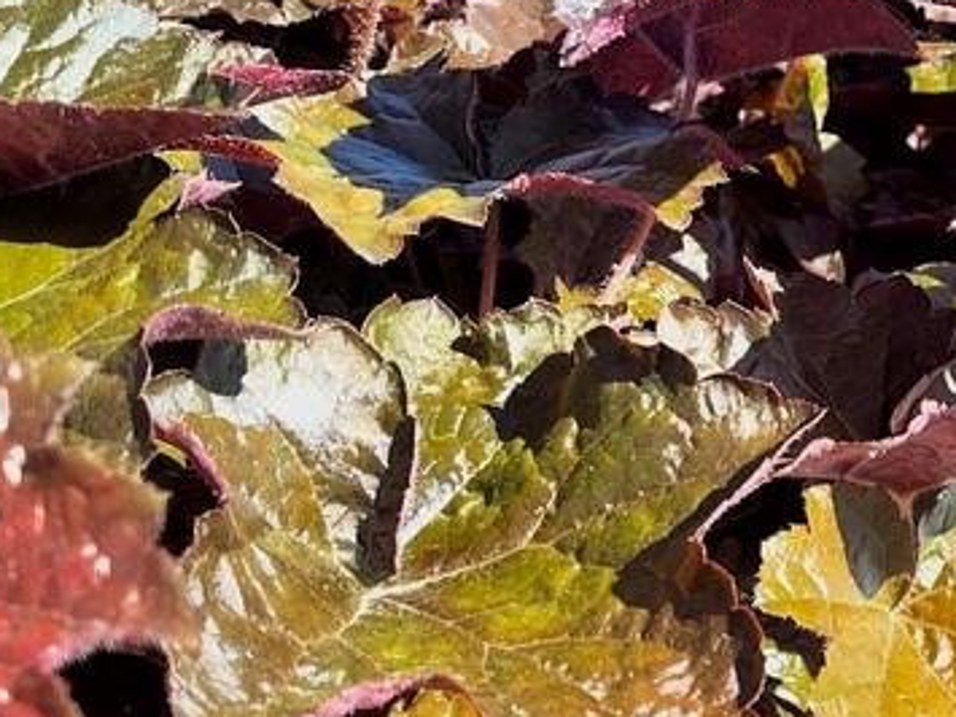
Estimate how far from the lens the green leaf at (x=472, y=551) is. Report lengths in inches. It's roughly 33 in from the lens.
